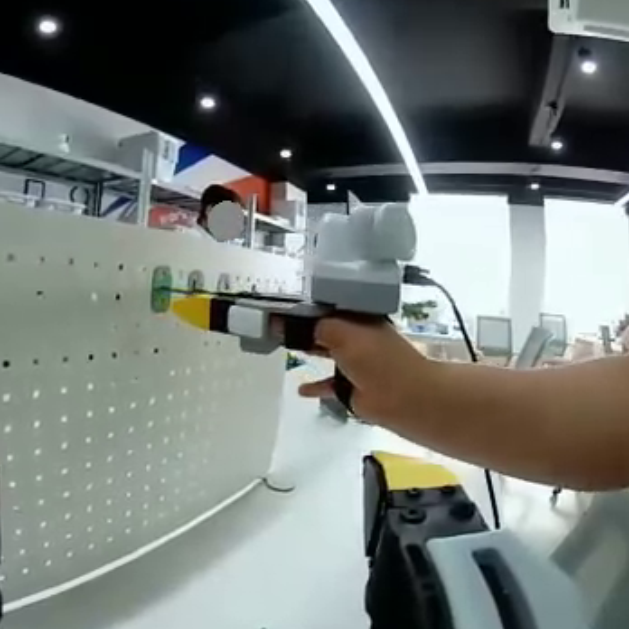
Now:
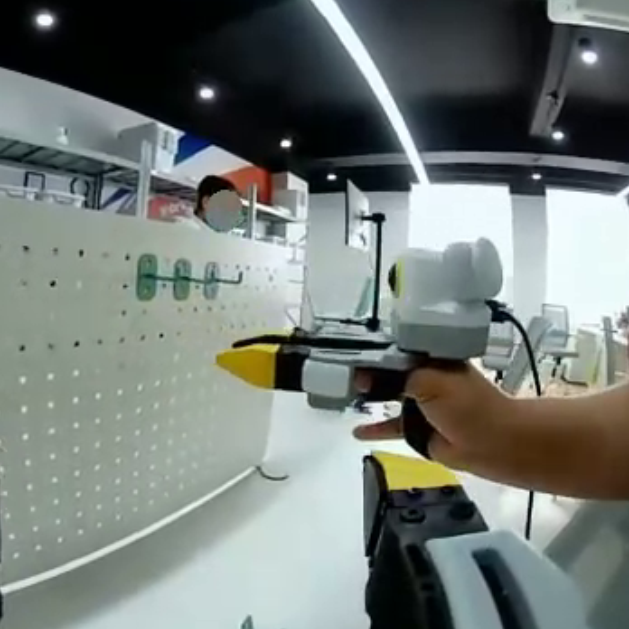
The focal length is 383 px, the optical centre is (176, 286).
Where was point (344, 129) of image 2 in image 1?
[344, 139]
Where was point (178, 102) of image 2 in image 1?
[179, 111]
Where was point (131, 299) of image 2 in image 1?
[143, 310]
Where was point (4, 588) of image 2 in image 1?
[13, 601]
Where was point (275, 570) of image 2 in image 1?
[286, 581]
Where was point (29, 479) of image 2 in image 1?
[41, 495]
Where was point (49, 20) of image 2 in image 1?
[52, 27]
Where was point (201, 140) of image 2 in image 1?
[201, 149]
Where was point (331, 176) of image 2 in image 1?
[331, 186]
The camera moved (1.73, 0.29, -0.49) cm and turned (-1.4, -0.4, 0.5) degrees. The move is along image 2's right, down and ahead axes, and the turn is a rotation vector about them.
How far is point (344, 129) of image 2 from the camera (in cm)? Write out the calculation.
Same point in image 1: (344, 139)
Lens distortion: too large to triangulate
Depth by eye ≈ 409.7 cm
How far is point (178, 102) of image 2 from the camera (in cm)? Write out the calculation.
Same point in image 1: (179, 111)
Lens distortion: too large to triangulate
Depth by eye ≈ 370.3 cm
